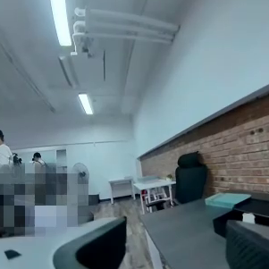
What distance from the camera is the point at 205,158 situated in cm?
125.1

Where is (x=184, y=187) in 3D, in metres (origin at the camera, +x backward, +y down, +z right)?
(-1.337, 0.584, 0.532)

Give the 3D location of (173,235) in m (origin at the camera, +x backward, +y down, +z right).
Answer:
(-0.447, 0.414, 0.135)

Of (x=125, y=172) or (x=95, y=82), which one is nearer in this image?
(x=95, y=82)

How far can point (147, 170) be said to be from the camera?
3.762m

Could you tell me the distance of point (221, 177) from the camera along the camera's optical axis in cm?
101.1

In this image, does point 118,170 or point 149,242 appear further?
point 118,170

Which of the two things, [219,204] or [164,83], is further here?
[164,83]

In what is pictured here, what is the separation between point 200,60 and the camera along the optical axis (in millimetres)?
1127

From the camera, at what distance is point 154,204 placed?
138.9cm

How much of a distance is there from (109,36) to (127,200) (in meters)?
4.104

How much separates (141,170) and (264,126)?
13.864 ft

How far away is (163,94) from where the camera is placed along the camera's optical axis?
6.888 ft

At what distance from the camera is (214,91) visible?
0.961 metres

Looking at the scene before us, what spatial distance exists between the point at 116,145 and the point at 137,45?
325.2 cm

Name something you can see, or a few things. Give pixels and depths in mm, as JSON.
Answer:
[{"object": "box", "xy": [264, 213], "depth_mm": 277}]

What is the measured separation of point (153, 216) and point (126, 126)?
436.6cm

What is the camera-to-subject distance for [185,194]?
1.288 metres
